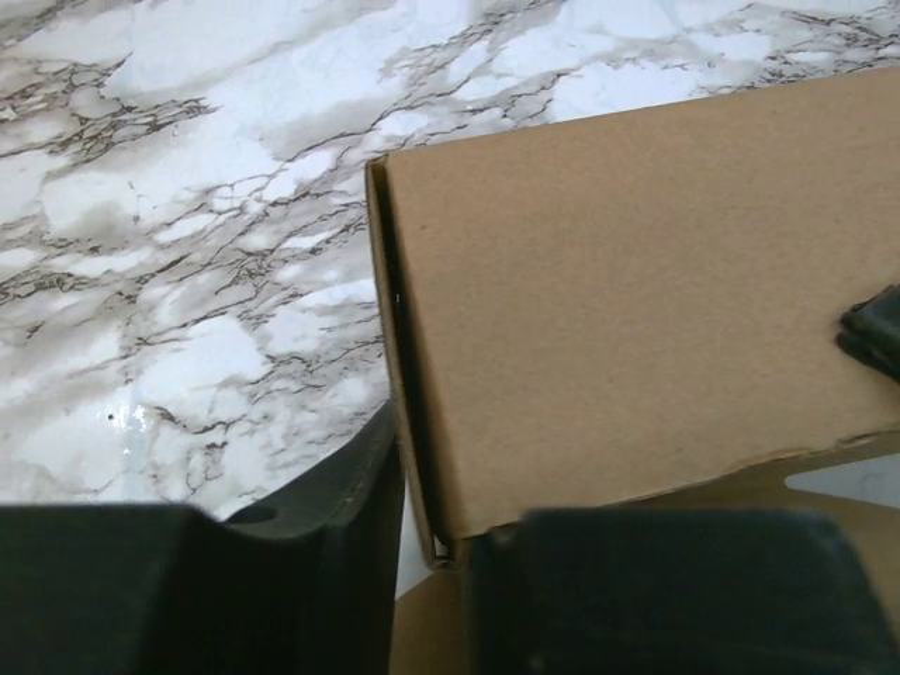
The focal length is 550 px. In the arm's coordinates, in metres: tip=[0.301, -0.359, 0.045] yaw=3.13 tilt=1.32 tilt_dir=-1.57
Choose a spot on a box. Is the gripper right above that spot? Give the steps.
Box: at (633, 310)
Going straight down, the gripper lands at: (430, 413)
Error right in the picture ≈ 0.033 m
Error up in the picture ≈ -0.011 m (measured parallel to the ground, though from here the point appears above the landing spot)
Picture right, in the arm's axes = (cos(yaw), sin(yaw)) = (cos(3.13), sin(3.13)) = (-1.000, 0.012)
Picture up, in the arm's axes = (-sin(yaw), cos(yaw)) = (-0.012, -1.000)
Move = error right × picture right + error up × picture up = 0.033 × (-1.000, 0.012) + (-0.011) × (-0.012, -1.000) = (-0.033, 0.011) m
New position = tip + move = (0.301, -0.359) + (-0.033, 0.011) = (0.268, -0.348) m
Length of the move = √((-0.033)² + 0.011²) = 0.035 m
Lined up (within 0.02 m)? 0.035 ≥ 0.02, so no
